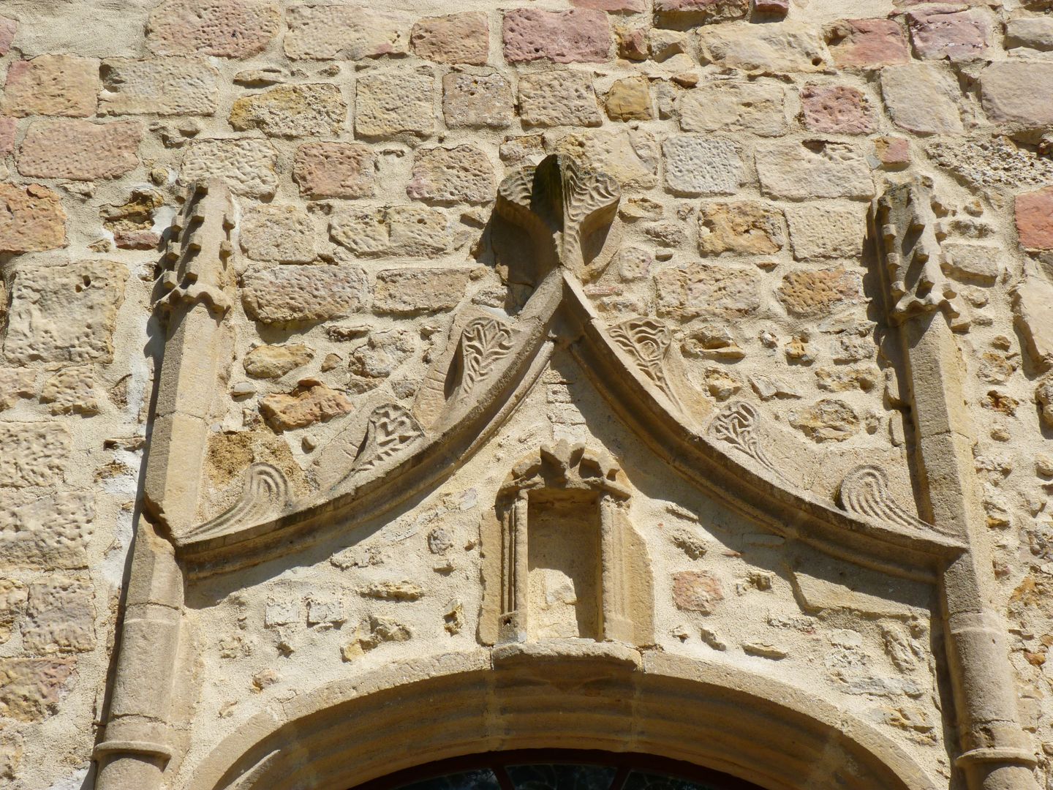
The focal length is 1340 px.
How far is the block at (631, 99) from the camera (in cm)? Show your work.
Edge pixels: (604, 101), (652, 101)
Actual size ≈ 18.2 cm
Apparent size = 652 - 604 = 48 px
Distance from the camera = focal length * actual size / apparent size = 1340 * 18.2 / 48 = 508.1 cm
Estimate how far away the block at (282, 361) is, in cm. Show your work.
Edge pixels: (243, 360), (312, 358)
Actual size ≈ 23.6 cm
Apparent size = sqrt((312 - 243)^2 + (360 - 358)^2) = 69 px
Distance from the camera = focal length * actual size / apparent size = 1340 * 23.6 / 69 = 458.3 cm
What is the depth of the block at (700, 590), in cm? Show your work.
Edge pixels: (672, 594), (723, 594)
Actual size ≈ 16.1 cm
Apparent size = 723 - 672 = 51 px
Distance from the camera = focal length * actual size / apparent size = 1340 * 16.1 / 51 = 423.0 cm
